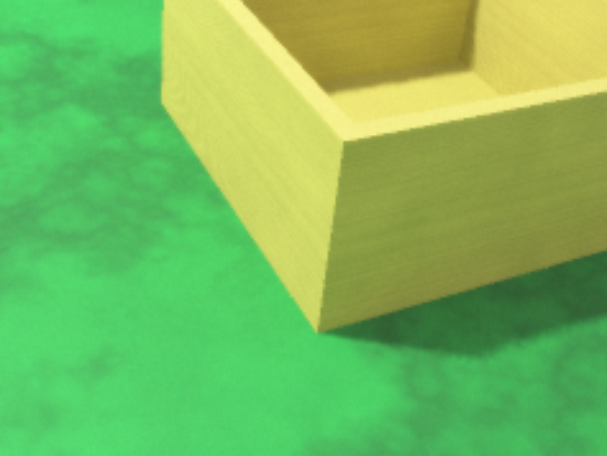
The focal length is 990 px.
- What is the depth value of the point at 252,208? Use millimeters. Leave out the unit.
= 387
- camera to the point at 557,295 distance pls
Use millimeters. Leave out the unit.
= 382
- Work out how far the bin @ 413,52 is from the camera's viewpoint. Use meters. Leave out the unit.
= 0.505
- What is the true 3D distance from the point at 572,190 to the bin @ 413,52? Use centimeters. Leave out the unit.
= 16.0
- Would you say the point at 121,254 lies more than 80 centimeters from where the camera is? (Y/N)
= N
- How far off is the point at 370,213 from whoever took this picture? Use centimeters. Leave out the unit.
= 32.9
